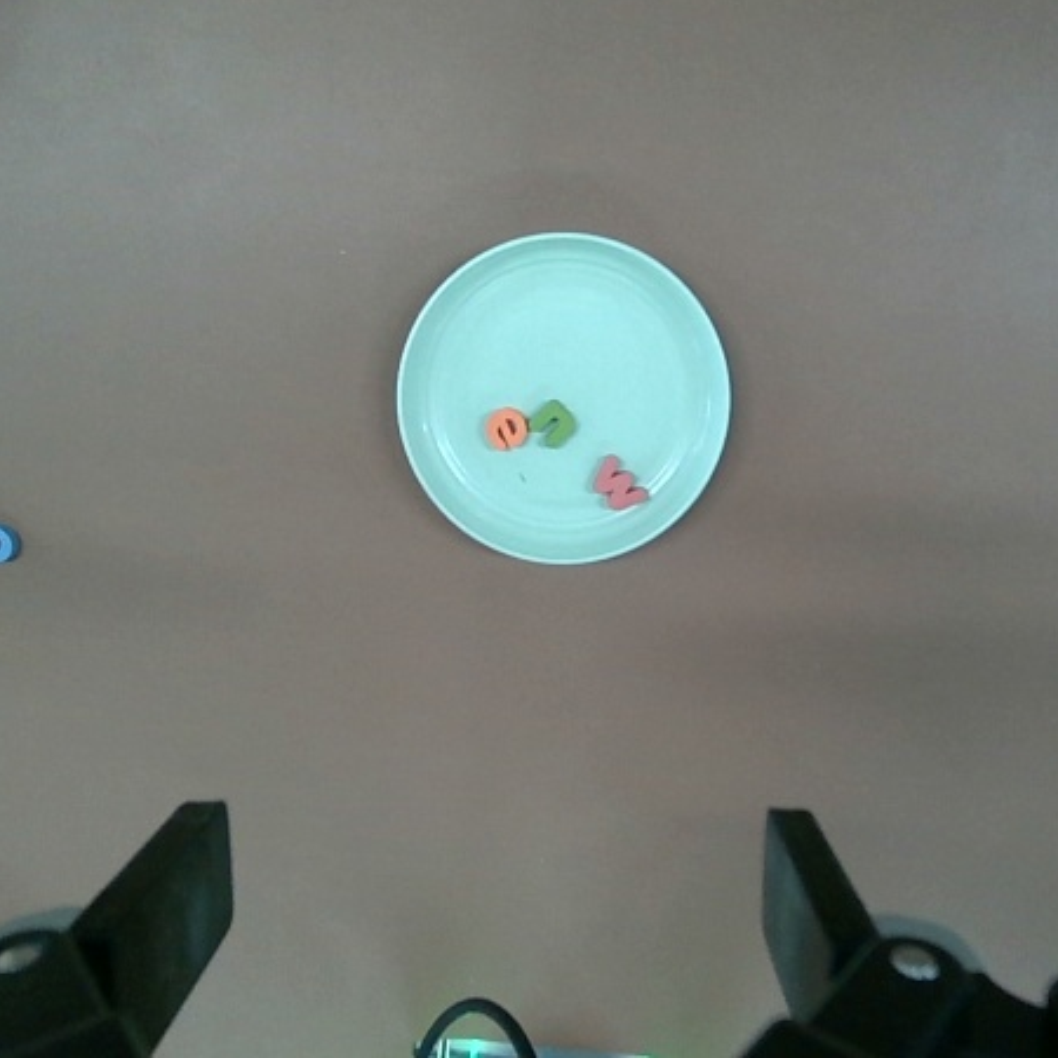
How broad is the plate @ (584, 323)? roughly 7.8 inches
